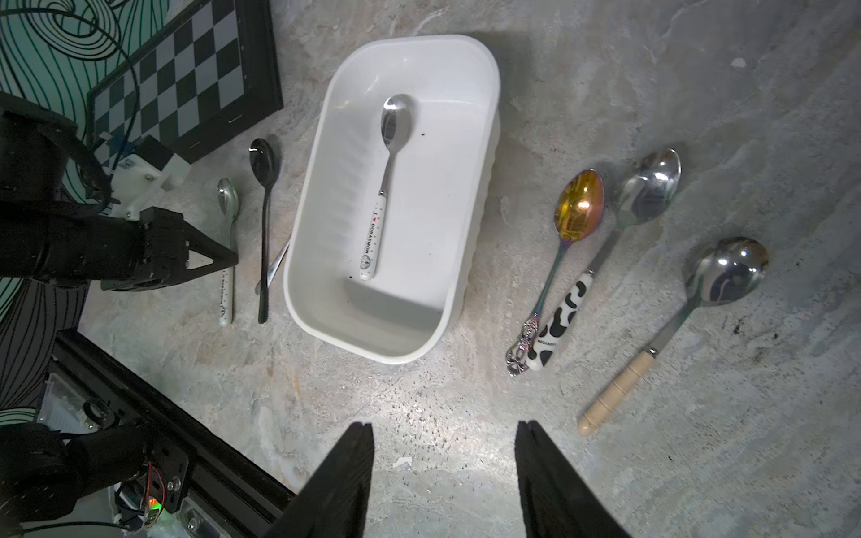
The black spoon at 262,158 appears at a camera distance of 366 mm.
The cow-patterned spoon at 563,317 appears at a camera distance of 232 mm.
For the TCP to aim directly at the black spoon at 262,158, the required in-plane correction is 212 mm to the left and 34 mm up.
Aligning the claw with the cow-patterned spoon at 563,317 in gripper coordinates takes 97 mm to the right and 48 mm down.
